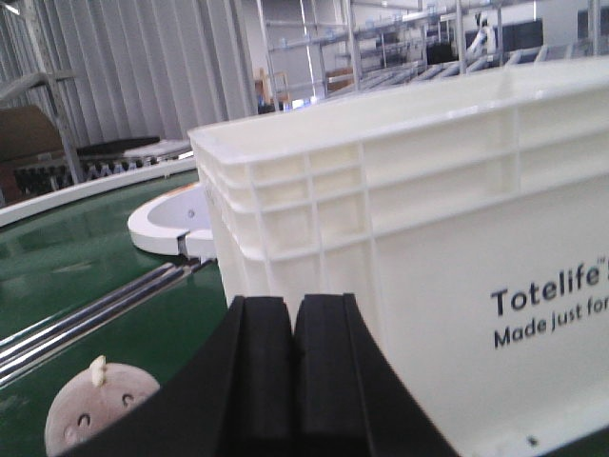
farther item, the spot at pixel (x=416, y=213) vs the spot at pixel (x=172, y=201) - The spot at pixel (x=172, y=201)
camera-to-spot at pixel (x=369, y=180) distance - 237 mm
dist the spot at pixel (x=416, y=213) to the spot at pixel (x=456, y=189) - 26 mm
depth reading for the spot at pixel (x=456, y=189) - 255 mm
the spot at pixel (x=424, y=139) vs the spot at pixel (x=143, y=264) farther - The spot at pixel (x=143, y=264)
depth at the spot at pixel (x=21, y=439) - 411 mm
